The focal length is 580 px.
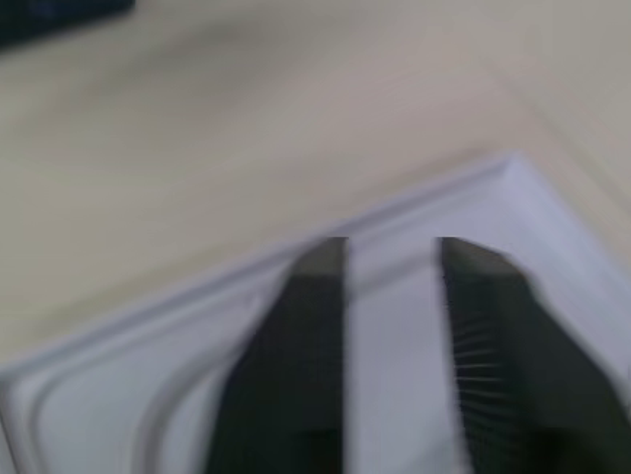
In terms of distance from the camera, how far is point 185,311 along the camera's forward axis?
16.4 centimetres

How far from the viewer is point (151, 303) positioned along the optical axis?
0.535 feet

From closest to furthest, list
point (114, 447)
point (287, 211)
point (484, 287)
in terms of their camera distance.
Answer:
point (484, 287) < point (114, 447) < point (287, 211)

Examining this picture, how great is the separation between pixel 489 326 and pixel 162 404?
105 millimetres

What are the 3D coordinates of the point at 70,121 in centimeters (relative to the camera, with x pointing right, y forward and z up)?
(-8.5, 20.1, 4.0)

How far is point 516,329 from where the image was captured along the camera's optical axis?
70 mm

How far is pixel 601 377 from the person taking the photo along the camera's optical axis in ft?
0.216

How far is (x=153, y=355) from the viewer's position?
157 mm

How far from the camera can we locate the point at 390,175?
200 mm

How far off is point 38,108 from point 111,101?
0.96 inches

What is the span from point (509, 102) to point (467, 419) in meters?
0.185

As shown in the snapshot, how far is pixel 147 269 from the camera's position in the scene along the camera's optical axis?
0.170 m

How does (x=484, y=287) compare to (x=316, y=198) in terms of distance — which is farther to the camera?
(x=316, y=198)

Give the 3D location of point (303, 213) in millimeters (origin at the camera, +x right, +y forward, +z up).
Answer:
(-4, 187, 8)

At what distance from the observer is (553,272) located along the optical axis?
0.185 metres

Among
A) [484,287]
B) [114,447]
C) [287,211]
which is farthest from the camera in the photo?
[287,211]

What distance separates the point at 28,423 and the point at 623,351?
0.168 meters

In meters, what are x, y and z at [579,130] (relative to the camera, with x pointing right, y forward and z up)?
(0.107, 0.225, 0.043)

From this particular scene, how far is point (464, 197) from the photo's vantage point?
0.649ft

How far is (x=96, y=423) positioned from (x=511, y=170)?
158 mm

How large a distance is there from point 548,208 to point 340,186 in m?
0.075

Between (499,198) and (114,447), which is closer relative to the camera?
(114,447)
